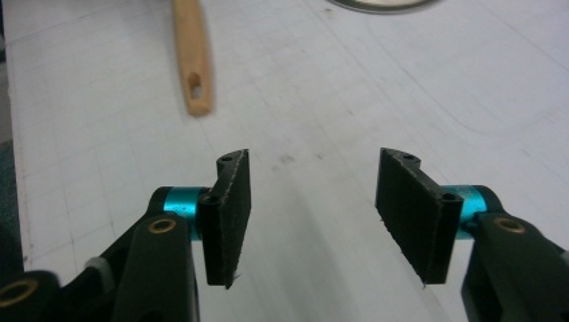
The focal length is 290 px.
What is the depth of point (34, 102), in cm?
22.1
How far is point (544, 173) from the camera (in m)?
0.175
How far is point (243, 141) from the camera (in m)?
0.195
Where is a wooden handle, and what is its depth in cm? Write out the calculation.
Location: (192, 46)
Endpoints: (177, 59), (208, 56)
Span in pixels = √((208 − 177)² + (59 − 56)²) = 31 px
True span ≈ 2.2 cm
Distance = focal length × true span / span in pixels = 290 × 2.2 / 31 = 20.6 cm
